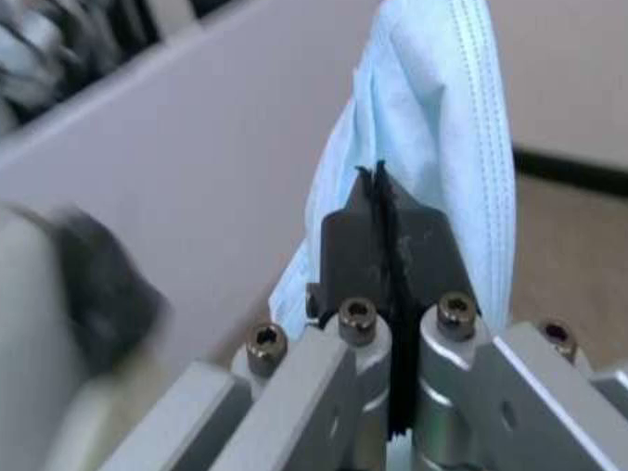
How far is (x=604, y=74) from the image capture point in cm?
74.2

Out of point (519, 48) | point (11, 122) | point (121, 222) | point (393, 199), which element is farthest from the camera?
point (11, 122)

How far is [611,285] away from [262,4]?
67.9 centimetres

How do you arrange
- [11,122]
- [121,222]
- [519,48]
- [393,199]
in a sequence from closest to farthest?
[393,199] → [121,222] → [519,48] → [11,122]

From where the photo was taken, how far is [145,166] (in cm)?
68.8

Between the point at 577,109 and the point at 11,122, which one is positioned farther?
the point at 11,122

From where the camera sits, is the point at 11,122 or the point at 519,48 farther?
the point at 11,122

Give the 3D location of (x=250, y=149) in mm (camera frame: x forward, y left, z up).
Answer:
(815, 113, 117)

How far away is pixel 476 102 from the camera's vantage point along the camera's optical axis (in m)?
0.128

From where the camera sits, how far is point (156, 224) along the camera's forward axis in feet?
2.355

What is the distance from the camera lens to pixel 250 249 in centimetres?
85.8

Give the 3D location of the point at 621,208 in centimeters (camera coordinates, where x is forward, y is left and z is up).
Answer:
(79.6, -56.2, 3.7)

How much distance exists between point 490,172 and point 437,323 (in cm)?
5.4

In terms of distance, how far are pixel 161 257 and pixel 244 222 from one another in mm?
160

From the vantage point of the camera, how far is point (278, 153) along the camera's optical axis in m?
0.863

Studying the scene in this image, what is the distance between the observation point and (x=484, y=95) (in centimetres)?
12.8

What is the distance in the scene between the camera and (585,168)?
2.749 ft

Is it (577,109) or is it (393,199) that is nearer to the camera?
(393,199)

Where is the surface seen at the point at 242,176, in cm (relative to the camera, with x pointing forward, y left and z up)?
(81.4, 12.7, 8.0)

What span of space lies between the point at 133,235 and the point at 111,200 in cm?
5.3

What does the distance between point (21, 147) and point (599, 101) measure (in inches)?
35.47

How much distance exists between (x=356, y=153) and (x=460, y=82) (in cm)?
3.8

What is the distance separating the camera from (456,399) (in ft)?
0.289
